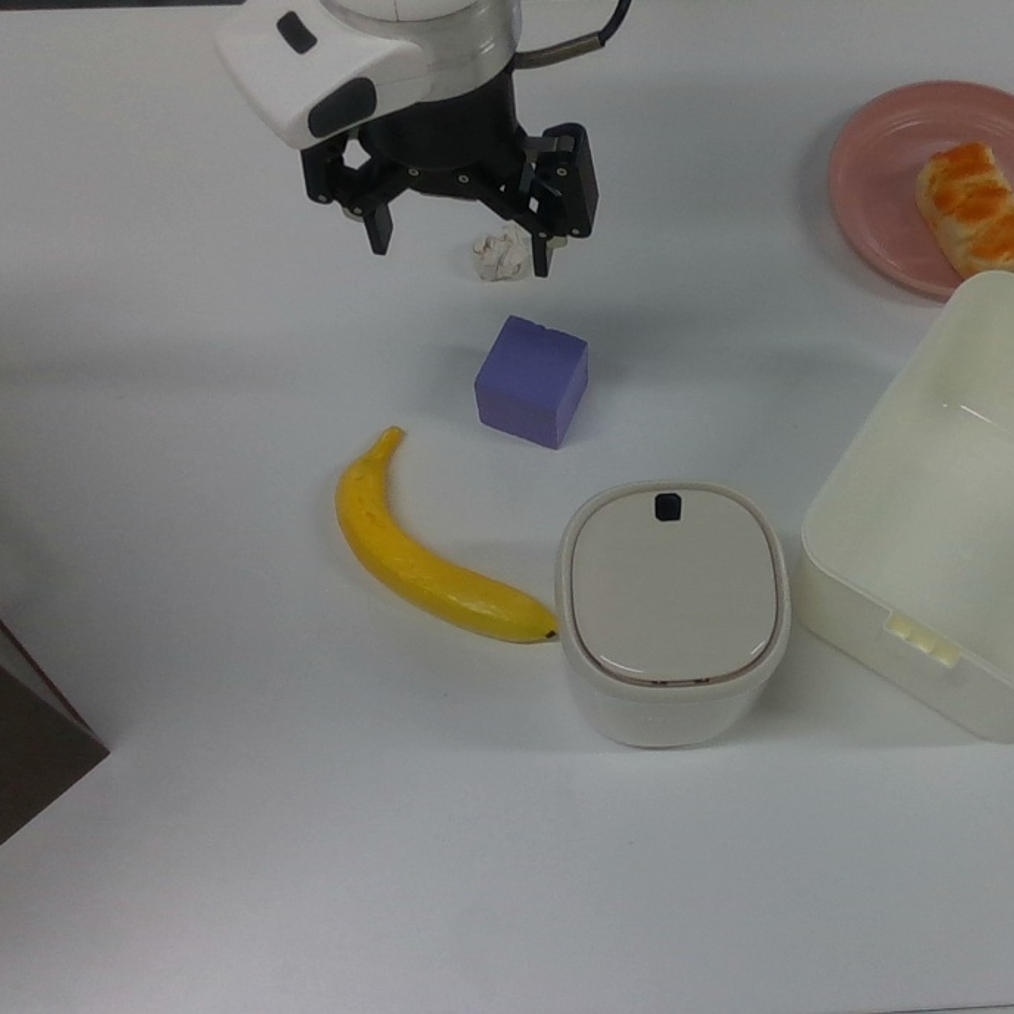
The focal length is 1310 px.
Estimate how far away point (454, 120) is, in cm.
59.4
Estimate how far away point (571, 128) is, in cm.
65.1
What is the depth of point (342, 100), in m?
0.55
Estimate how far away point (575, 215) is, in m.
0.68
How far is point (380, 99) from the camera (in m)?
0.56
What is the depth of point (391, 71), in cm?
54.6
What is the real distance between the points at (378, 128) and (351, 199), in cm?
9.2
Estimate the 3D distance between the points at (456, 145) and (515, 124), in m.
0.04
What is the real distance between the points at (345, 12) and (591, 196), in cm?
18.8
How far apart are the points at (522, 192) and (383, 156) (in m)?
0.07
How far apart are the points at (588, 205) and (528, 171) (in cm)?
3.6
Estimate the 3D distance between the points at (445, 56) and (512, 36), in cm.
3.8
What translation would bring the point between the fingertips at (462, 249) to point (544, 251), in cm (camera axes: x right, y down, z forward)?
4.8, 0.5, -2.4
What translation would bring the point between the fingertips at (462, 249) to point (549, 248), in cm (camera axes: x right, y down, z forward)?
5.1, 0.4, -2.7
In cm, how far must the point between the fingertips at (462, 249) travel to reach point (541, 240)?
6.1
